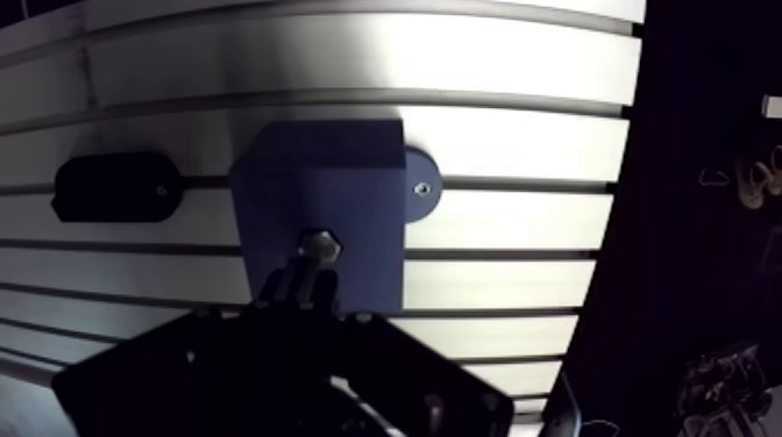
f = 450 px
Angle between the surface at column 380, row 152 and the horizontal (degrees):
90
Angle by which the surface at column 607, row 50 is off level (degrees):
0
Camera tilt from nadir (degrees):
29
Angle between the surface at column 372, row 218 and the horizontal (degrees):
2
